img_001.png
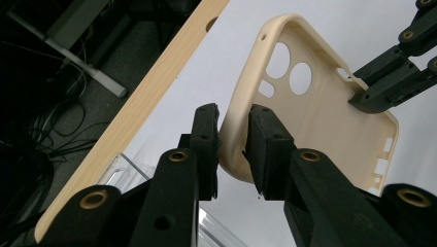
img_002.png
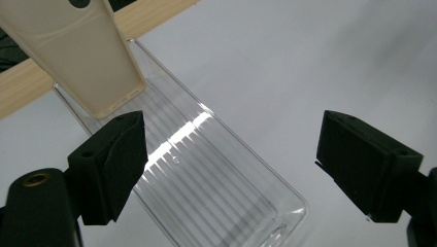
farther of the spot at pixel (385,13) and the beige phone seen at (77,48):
spot at pixel (385,13)
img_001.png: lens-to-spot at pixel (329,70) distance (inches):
6.1
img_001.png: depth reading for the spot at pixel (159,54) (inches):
55.5
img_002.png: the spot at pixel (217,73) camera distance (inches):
12.7
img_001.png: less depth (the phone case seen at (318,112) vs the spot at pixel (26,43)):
phone case seen at (318,112)
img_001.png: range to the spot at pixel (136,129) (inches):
16.9
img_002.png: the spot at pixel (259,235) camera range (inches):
9.3
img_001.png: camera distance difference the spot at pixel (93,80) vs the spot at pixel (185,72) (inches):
44.4
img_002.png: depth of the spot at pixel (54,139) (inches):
10.7
